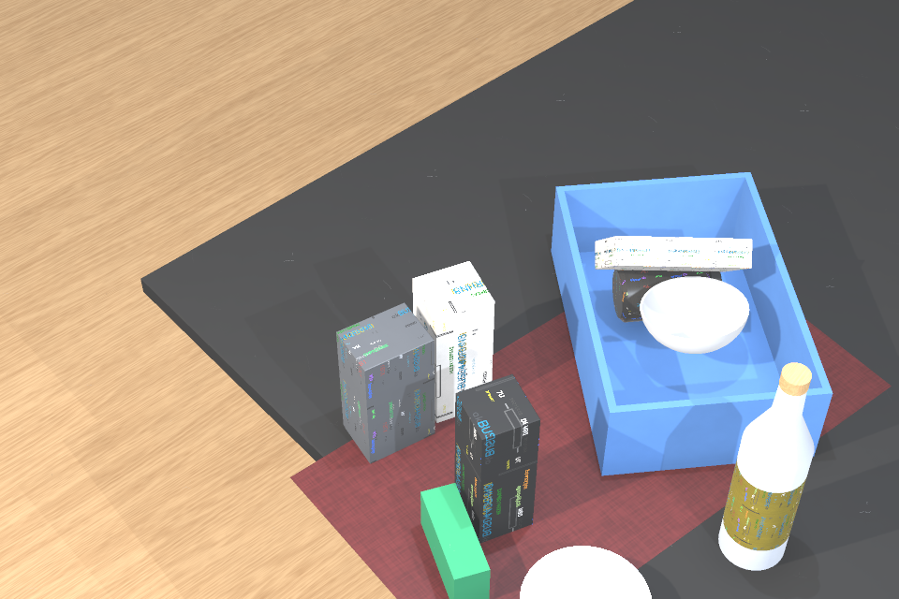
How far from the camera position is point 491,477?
1633 millimetres

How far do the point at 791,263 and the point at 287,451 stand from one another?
101.4 cm

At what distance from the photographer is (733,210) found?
201.1 cm

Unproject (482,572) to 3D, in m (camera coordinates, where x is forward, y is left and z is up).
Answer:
(1.621, -0.036, -0.296)

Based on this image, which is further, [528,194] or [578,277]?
[528,194]

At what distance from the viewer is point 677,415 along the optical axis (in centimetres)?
171.5

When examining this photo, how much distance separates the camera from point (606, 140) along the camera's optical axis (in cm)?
220.0

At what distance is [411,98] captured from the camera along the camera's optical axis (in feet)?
10.82

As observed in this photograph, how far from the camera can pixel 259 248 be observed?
2046mm

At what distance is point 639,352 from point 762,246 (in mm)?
208

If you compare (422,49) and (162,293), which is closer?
(162,293)

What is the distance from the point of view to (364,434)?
1.77 metres

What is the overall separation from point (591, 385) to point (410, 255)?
1.186ft

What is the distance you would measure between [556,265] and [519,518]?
0.42m

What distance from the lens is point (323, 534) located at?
99.05 inches

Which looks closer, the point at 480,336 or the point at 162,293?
the point at 480,336

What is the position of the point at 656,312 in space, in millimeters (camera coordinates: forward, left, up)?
(1885, -261, -16)
